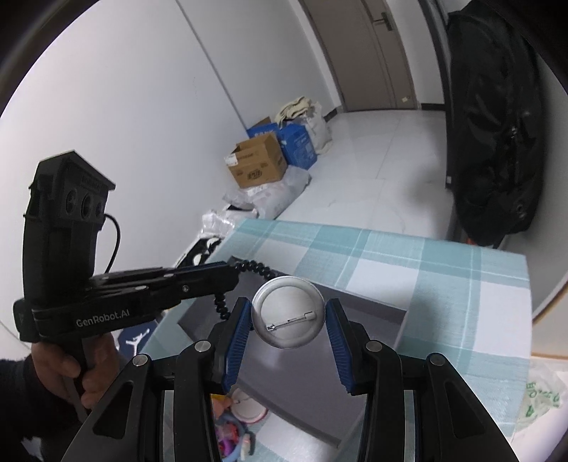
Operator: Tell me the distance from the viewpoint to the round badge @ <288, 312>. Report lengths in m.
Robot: 0.115
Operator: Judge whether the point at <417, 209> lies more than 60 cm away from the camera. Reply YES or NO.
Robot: YES
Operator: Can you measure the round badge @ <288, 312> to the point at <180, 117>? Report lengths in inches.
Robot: 45.7
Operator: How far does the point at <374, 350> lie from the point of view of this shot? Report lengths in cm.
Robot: 7.3
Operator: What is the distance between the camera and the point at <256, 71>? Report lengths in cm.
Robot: 114.9
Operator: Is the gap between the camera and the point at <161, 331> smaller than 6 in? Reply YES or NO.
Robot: NO
